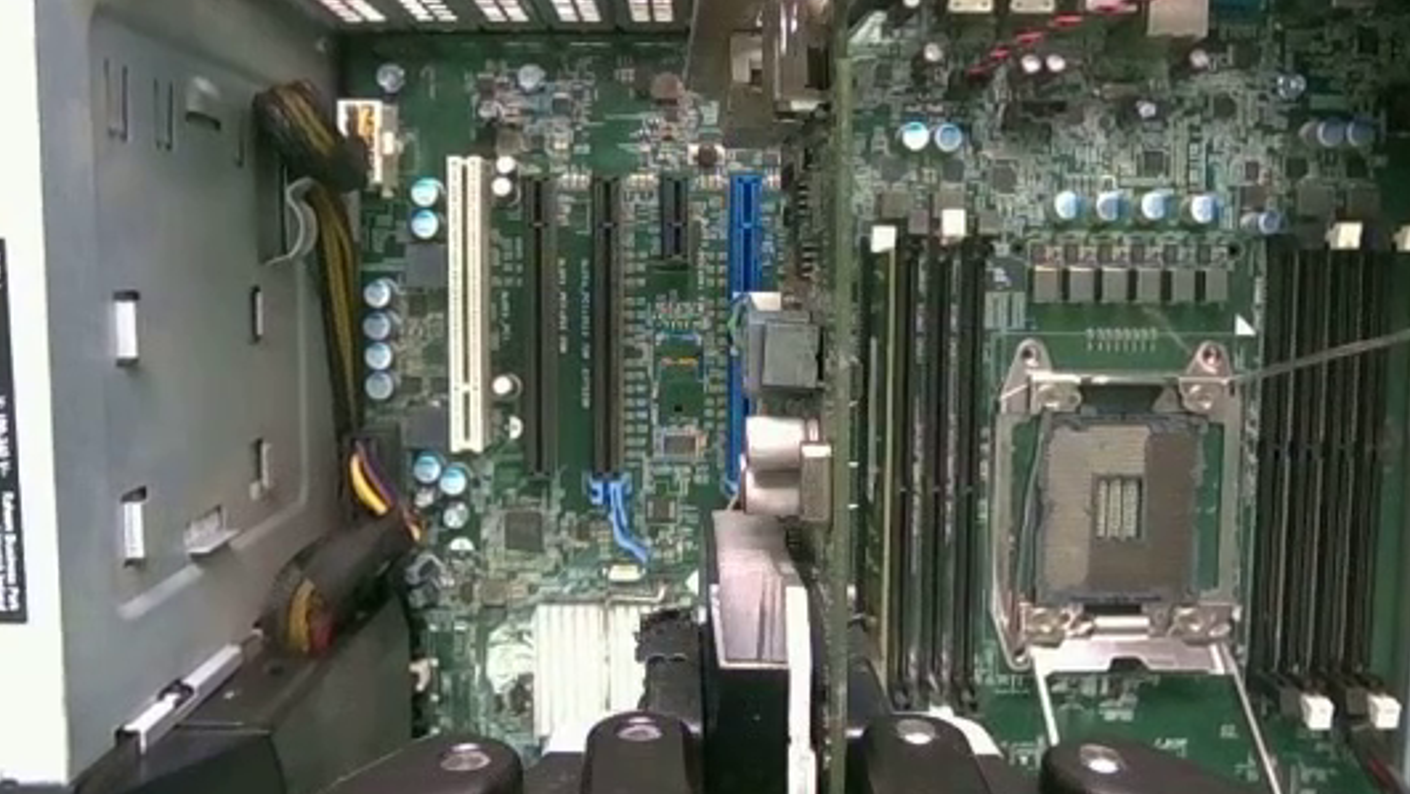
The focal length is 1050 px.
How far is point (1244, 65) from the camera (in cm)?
31.3
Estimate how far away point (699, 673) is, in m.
0.134
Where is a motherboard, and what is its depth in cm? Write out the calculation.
Pixel: (1079, 240)
Endpoints: (369, 341), (1402, 404)
Size in the image = sqrt((1402 - 369)^2 + (404 - 341)^2) = 1035 px
Real size: about 31.7 cm
Distance = focal length * real size / size in the image = 1050 * 31.7 / 1035 = 32.2 cm
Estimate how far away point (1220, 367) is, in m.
0.318
